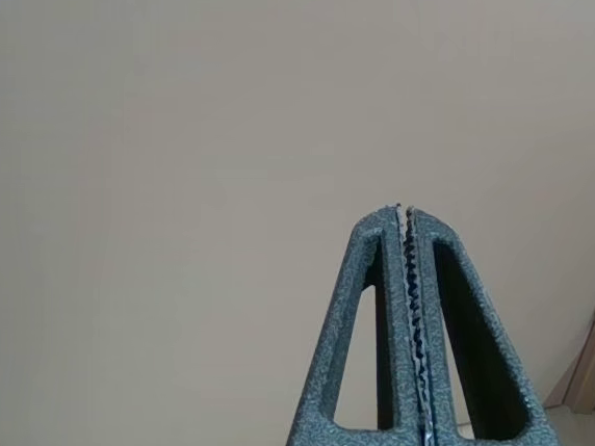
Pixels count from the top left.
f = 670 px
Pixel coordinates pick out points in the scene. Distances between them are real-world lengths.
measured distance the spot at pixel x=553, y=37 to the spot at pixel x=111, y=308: 0.520 m
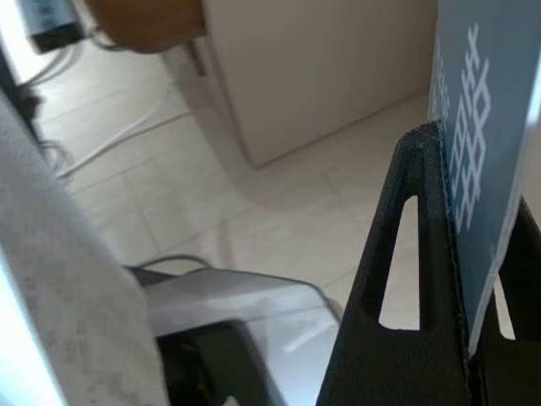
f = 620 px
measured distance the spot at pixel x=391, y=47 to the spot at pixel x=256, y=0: 0.286 m
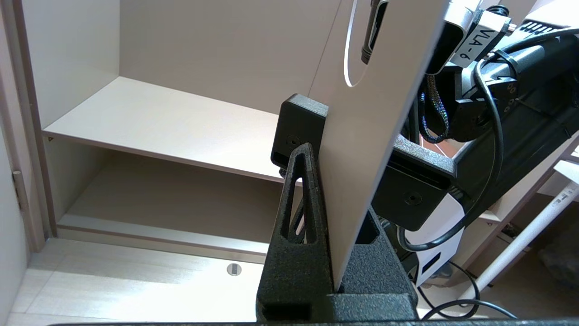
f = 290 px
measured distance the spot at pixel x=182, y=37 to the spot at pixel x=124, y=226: 0.679 m
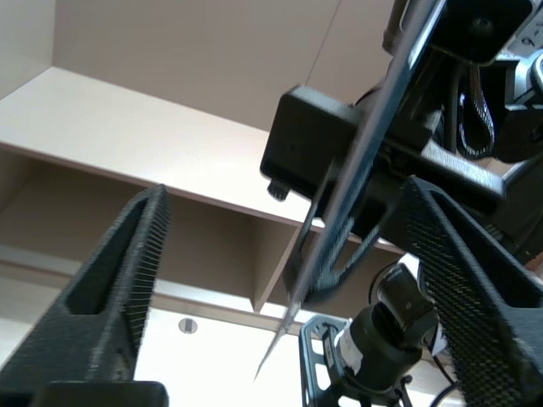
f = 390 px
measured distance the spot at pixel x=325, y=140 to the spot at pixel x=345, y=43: 0.897 m
